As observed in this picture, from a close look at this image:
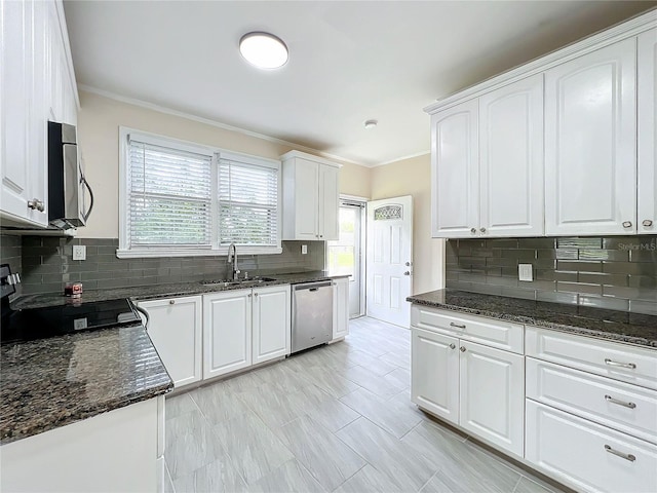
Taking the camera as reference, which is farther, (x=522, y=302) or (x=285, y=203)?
(x=285, y=203)

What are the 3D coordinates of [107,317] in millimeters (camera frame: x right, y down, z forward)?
(-1230, 397, 1559)

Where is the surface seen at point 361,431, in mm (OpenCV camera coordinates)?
(240, 1334, 2018)

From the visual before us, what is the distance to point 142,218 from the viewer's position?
277cm

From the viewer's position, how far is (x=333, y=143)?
3904 millimetres

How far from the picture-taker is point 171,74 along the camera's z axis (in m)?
2.30

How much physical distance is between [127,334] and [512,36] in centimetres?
285

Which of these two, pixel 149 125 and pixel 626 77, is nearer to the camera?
pixel 626 77

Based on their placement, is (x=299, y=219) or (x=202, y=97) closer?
(x=202, y=97)

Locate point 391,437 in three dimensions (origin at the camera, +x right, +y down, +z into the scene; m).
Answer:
(0.44, 1.33, 1.96)

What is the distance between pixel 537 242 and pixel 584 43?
48.6 inches

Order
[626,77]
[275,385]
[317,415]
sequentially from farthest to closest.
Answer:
[275,385], [317,415], [626,77]

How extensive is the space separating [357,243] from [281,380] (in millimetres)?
2845

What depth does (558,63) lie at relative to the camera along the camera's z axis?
172 centimetres

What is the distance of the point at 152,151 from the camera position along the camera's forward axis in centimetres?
283

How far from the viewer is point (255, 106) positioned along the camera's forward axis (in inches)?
112

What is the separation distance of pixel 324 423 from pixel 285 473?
0.51 m

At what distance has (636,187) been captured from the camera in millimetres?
1495

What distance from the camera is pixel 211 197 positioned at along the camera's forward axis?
3193 millimetres

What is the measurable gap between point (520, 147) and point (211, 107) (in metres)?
2.77

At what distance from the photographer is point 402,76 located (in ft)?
7.55

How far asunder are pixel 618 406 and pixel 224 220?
3.44m

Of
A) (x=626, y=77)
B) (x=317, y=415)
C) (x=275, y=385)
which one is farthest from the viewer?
(x=275, y=385)
